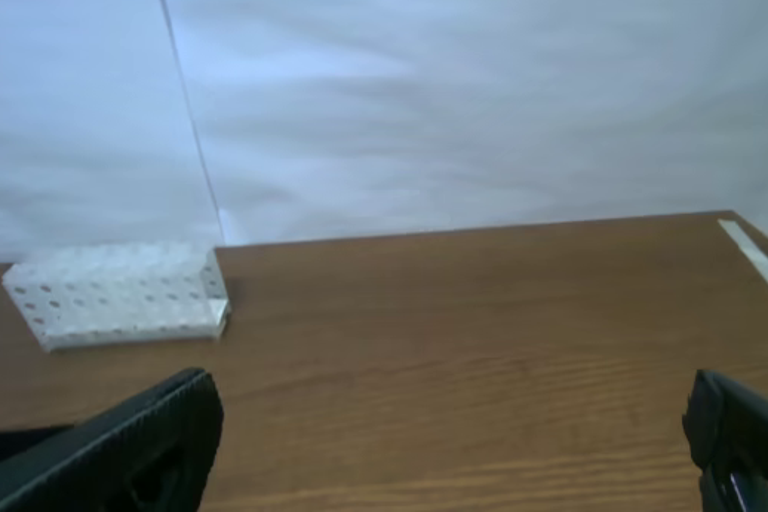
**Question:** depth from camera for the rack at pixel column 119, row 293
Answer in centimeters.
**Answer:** 47.5cm.

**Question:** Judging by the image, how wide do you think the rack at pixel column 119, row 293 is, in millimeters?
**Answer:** 101mm.

